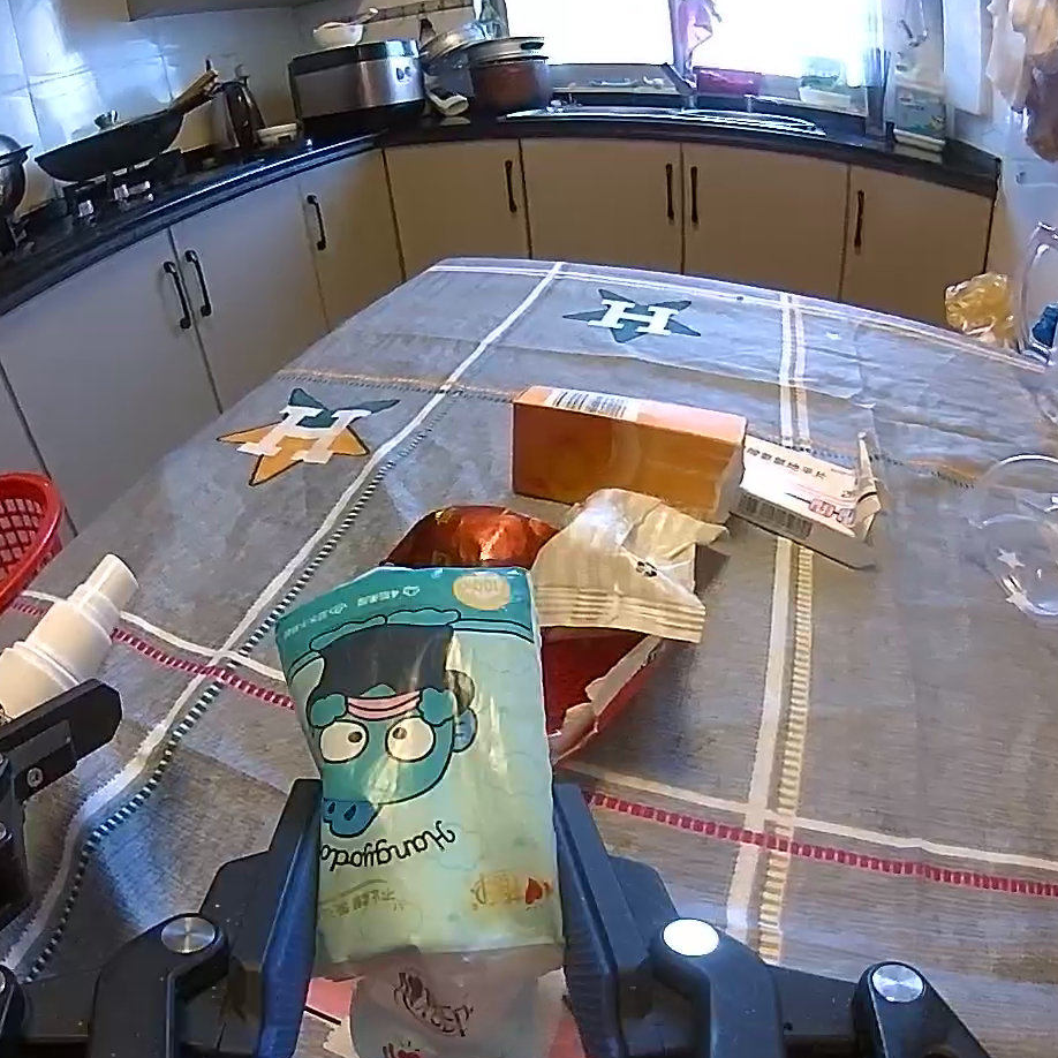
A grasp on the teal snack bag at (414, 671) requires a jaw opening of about 3.6 cm.
